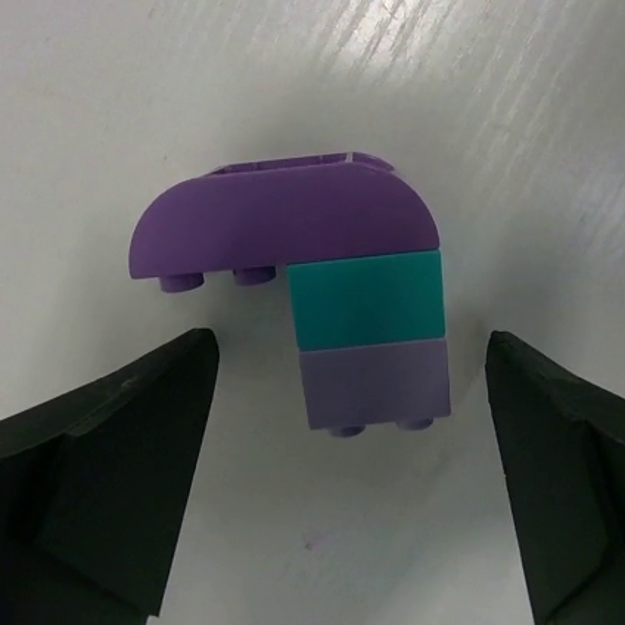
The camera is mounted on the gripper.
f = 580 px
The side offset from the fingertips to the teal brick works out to 0.005 metres right.
